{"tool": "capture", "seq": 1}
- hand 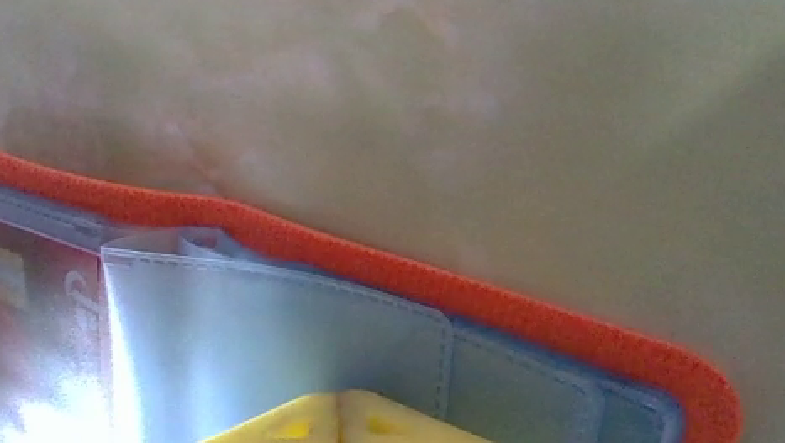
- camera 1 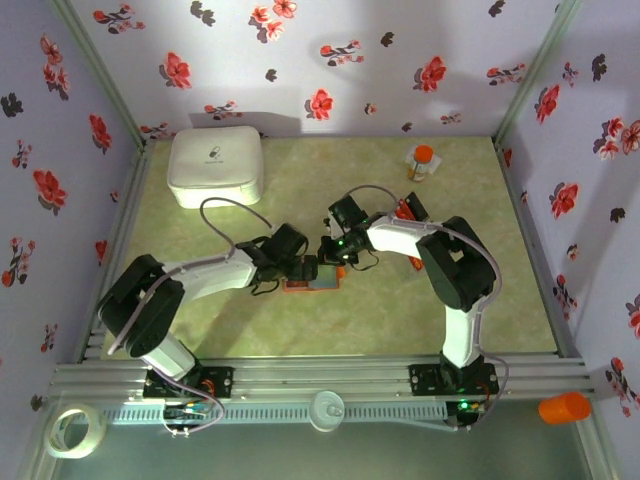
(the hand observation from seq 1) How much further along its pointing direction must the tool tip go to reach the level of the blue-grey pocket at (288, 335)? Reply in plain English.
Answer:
The blue-grey pocket at (288, 335) lies ahead of the gripper tips, along the gripper axis, by 0.3 inches.
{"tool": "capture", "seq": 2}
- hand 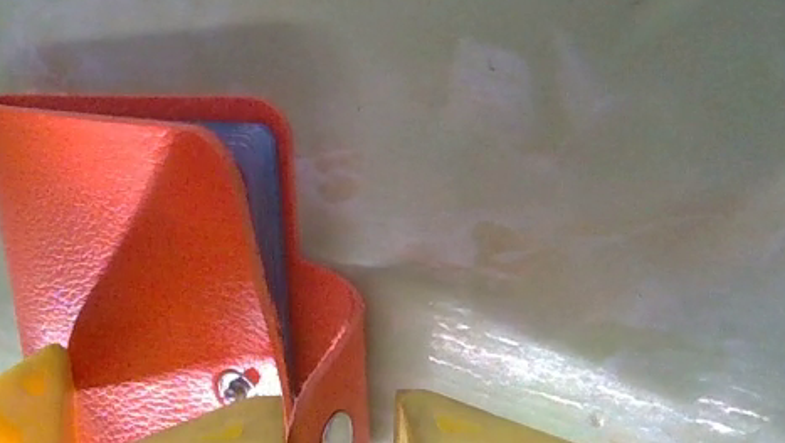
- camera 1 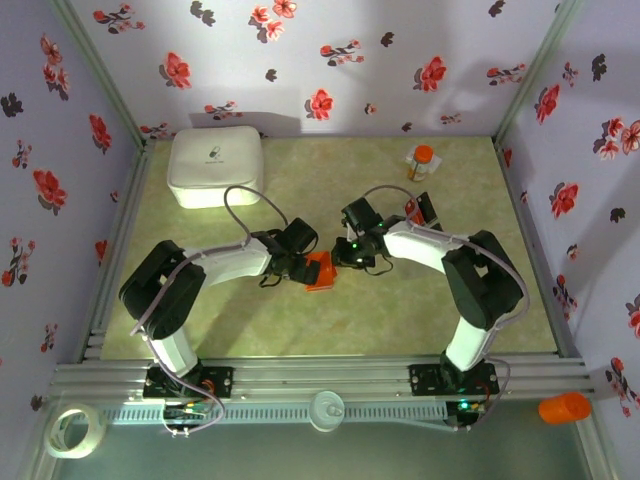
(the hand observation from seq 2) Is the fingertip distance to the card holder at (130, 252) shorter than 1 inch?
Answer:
Nope
